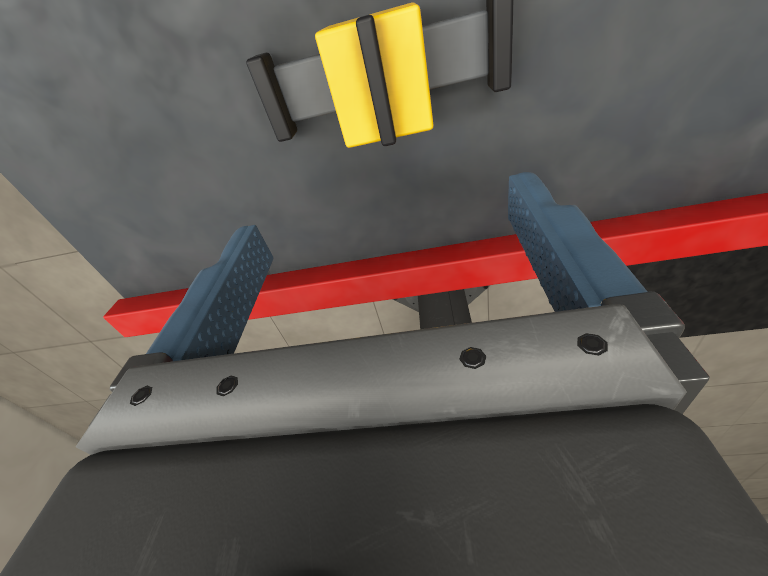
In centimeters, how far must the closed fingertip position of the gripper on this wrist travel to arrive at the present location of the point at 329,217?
12.1

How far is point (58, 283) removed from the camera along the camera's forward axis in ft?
4.856

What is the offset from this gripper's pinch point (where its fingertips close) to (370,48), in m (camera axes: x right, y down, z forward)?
(-0.004, -0.075, -0.004)

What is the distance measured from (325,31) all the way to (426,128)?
0.206ft

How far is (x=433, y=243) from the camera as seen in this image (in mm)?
276

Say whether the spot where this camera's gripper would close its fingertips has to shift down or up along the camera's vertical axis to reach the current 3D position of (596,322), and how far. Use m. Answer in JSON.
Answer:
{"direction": "down", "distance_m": 0.037}

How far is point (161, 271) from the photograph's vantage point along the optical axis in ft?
0.992

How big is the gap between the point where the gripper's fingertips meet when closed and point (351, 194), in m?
0.108

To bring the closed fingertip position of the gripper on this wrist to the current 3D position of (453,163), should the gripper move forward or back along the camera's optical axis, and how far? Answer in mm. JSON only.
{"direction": "forward", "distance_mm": 81}

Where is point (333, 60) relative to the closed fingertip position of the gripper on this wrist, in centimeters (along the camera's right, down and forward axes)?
(-2.2, -7.6, 0.6)

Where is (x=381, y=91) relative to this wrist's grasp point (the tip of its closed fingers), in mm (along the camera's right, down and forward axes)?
(1, -62, 7)

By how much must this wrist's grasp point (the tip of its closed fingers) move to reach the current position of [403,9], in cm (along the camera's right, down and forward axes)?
(1.0, -8.9, -0.7)

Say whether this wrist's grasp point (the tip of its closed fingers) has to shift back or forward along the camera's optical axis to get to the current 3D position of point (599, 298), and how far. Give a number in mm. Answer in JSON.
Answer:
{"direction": "back", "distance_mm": 69}

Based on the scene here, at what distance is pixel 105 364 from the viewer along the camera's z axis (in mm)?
1874

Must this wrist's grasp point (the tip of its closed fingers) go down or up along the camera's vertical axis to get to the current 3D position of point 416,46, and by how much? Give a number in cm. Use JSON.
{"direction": "up", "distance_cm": 7.9}

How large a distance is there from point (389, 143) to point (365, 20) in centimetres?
5.1

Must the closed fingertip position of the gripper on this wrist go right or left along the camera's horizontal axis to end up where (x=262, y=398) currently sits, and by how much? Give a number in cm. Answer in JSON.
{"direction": "left", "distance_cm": 2.2}

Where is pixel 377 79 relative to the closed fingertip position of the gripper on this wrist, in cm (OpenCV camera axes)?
(-0.1, -6.6, 0.4)

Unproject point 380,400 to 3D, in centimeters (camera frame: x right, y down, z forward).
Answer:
(-0.1, 2.0, 6.0)

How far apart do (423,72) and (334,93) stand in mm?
44
